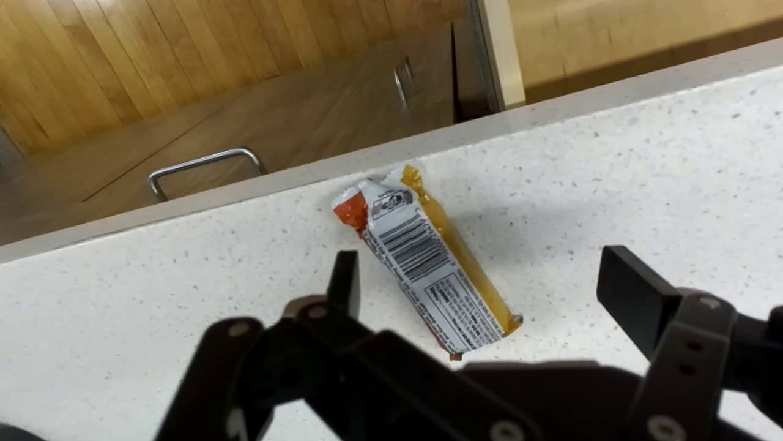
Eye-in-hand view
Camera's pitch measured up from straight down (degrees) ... 31
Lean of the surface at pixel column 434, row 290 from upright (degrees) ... 78
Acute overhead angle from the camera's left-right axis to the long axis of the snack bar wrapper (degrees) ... 57
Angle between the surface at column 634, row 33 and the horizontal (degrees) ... 1
